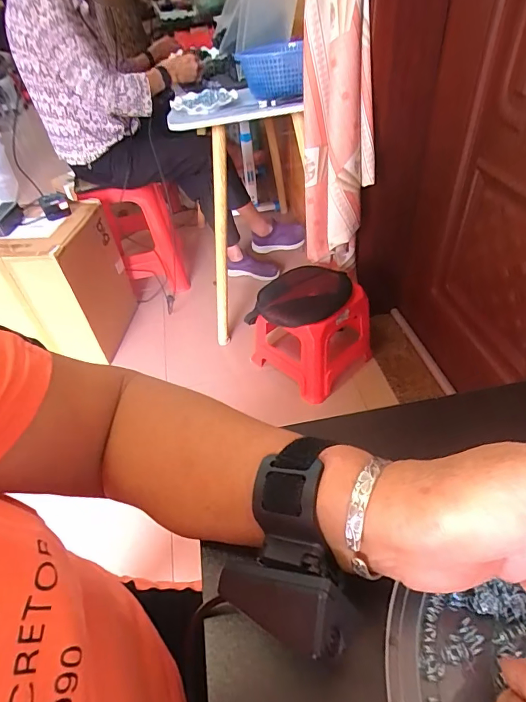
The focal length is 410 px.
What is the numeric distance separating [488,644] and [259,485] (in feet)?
0.491

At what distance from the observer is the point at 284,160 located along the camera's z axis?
2.474 metres

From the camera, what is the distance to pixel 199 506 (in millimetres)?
239

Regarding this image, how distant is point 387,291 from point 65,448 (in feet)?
4.507

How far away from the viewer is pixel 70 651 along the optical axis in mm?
192

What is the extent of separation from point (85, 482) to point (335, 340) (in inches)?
44.65

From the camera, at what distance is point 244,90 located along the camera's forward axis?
126.2 centimetres

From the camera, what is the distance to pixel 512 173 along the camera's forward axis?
0.853m

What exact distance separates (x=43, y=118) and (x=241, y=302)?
1.003 metres

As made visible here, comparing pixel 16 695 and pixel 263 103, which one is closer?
pixel 16 695

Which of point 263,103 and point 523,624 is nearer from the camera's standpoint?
point 523,624

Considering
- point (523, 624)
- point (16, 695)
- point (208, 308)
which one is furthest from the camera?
point (208, 308)

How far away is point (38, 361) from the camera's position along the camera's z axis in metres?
0.252

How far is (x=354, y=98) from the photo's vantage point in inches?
39.53

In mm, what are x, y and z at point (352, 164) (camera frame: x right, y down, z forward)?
(235, -487, 1081)

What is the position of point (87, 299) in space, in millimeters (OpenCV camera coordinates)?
(-617, -182, 1454)

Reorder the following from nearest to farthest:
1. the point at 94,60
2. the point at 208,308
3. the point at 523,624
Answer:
the point at 523,624 < the point at 94,60 < the point at 208,308

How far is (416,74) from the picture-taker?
1066 millimetres

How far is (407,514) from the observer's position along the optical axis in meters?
0.174

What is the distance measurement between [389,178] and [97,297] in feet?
3.655

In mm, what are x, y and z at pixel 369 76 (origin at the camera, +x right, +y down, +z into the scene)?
(264, -677, 1019)

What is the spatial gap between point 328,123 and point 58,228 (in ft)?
2.940

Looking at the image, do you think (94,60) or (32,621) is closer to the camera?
(32,621)
